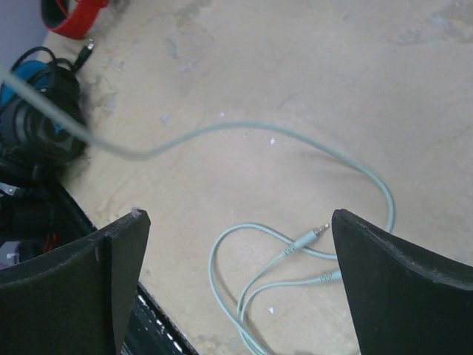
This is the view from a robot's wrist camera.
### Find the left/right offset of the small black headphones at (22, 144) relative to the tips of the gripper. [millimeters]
273 millimeters to the left

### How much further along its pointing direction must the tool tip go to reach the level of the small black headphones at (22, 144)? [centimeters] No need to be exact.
20 centimeters

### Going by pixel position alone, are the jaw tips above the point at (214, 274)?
yes

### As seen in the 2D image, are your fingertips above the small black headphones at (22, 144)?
no

